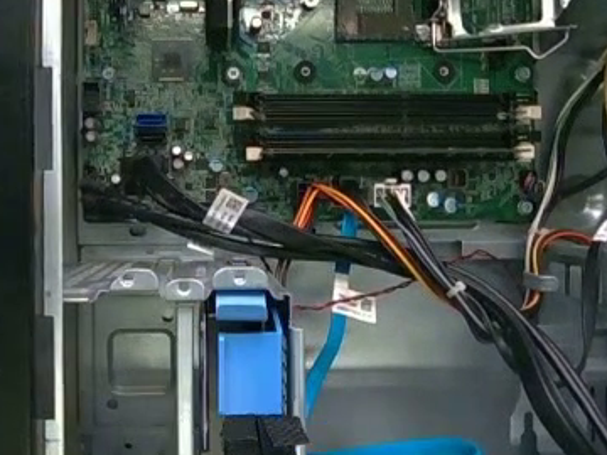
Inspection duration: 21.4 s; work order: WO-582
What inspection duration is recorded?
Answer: The recorded inspection duration is 21.4 s.
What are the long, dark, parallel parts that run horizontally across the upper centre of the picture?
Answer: They are memory slots.
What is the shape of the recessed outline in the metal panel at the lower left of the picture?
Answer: The recessed outline is a rectangle with rounded corners.
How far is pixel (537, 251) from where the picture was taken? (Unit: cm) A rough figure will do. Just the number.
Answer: 36
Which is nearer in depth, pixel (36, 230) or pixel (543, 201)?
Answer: pixel (36, 230)
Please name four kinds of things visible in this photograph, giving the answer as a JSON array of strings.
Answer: ["green circuit board", "black cables", "blue cable", "white labels"]
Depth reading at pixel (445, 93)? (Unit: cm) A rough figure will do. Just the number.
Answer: 36
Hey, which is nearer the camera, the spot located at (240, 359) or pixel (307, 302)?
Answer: spot located at (240, 359)
